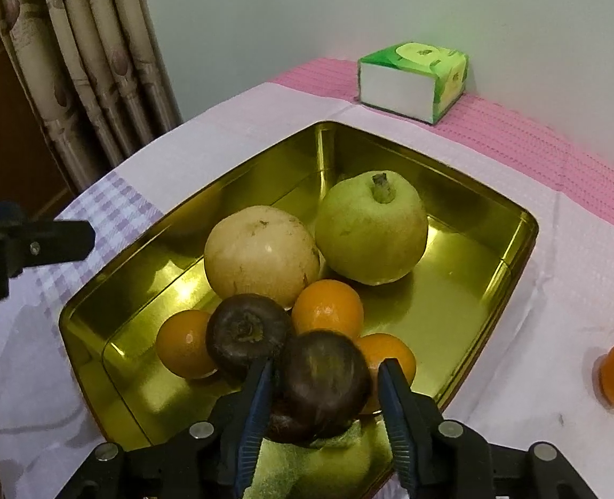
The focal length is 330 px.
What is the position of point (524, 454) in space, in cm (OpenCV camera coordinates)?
(5.7, 5.2, 5.9)

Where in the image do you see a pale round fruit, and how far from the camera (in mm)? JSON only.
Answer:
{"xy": [261, 255], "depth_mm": 160}

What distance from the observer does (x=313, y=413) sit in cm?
9.9

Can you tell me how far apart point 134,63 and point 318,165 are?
924 millimetres

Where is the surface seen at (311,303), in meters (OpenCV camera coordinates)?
(0.002, 0.026, 0.153)

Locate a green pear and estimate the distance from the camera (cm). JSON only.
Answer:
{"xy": [372, 228], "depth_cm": 15.4}

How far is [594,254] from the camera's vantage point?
0.623ft

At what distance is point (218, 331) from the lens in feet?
0.452

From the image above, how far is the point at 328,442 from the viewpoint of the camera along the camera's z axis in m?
0.138

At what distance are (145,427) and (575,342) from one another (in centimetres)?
26.3

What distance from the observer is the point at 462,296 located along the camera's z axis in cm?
18.2

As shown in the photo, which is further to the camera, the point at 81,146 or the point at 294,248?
the point at 81,146

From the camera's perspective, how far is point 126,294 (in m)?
0.181

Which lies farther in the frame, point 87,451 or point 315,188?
point 315,188

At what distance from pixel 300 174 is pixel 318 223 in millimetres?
91

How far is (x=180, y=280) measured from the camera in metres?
0.211

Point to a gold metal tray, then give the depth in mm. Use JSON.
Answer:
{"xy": [481, 290], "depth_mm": 183}

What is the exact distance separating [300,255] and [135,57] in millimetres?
1007

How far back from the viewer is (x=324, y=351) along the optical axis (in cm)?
11.0

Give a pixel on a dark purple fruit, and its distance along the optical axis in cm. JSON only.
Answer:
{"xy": [324, 372], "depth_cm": 10.4}

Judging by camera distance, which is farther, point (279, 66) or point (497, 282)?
point (279, 66)
